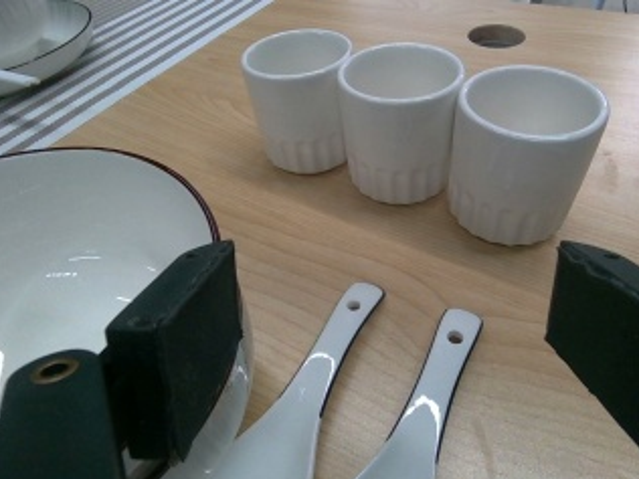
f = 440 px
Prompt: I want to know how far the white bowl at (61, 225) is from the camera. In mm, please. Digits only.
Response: 158

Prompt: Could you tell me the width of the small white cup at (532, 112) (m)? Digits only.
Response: 0.058

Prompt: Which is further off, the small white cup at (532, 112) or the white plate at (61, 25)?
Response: white plate

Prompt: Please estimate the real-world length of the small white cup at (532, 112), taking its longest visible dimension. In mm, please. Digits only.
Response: 85

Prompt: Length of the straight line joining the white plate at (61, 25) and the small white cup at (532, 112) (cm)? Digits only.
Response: 46.7

